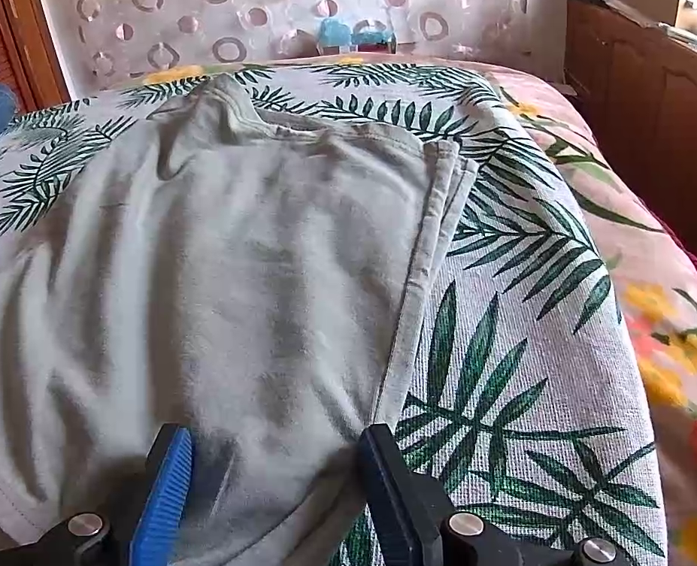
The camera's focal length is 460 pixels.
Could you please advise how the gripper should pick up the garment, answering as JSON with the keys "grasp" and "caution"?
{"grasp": "Pinch a fold or edge of the garment gently between the fingers and lift slowly.", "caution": "Avoid catching the cloth underneath."}

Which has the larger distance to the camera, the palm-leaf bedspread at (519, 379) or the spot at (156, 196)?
The spot at (156, 196).

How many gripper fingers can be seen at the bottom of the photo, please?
There are two gripper fingers.

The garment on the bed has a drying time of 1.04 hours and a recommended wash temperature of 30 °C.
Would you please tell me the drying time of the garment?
1.04 hours

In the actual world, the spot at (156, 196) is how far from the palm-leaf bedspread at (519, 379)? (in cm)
Approx. 20 centimetres.

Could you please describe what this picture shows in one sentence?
A greyish garment lies on a white cloth with green palm leaves, with a gripper's two dark fingers reaching in from the bottom.

